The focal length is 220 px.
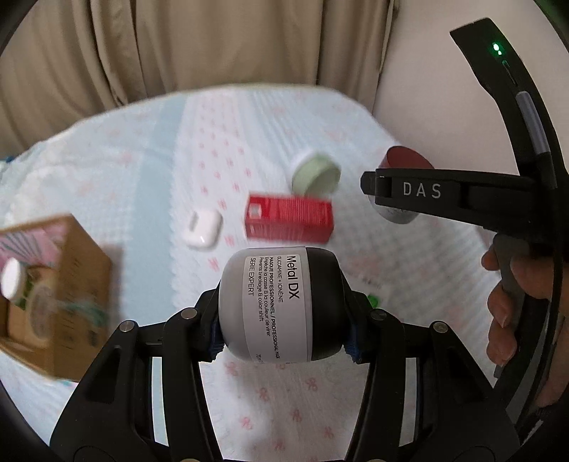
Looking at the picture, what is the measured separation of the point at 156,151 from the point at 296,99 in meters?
0.41

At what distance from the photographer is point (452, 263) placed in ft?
0.85

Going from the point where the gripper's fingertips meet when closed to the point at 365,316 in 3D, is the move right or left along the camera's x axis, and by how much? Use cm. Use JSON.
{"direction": "right", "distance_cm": 3.3}

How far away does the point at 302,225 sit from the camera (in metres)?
0.25

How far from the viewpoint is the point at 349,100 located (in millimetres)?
622

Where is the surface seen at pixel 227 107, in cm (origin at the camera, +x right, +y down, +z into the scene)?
(-14.7, -29.9, 50.0)

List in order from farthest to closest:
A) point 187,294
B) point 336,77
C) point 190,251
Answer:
1. point 336,77
2. point 190,251
3. point 187,294

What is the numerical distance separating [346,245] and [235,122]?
0.37 meters

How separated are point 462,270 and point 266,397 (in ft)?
1.06

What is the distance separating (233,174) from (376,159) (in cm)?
28.4

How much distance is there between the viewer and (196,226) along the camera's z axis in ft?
0.89

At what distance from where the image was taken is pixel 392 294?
0.762 ft

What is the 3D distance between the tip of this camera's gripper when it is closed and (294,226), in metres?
0.12

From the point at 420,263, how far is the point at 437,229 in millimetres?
89

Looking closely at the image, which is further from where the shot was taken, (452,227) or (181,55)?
(181,55)

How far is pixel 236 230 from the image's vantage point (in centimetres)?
27.4

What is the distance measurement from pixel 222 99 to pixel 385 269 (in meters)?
0.58

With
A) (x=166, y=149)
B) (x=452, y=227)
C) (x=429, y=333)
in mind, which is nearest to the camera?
(x=429, y=333)

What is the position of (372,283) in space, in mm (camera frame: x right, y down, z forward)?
(106, 73, 241)

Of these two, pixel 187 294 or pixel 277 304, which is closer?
pixel 277 304

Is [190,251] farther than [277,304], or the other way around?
[190,251]

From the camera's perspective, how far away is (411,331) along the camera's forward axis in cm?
6.9

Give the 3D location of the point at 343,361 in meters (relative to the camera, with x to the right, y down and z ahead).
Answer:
(0.060, 0.140, 0.183)

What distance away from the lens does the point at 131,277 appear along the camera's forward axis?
0.21 metres

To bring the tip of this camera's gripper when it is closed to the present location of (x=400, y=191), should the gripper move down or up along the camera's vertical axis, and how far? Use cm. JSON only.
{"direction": "up", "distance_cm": 5.0}

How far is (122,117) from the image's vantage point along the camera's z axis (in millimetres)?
480

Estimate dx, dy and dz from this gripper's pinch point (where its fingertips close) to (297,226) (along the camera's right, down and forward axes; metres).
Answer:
(0.016, -0.031, 0.118)
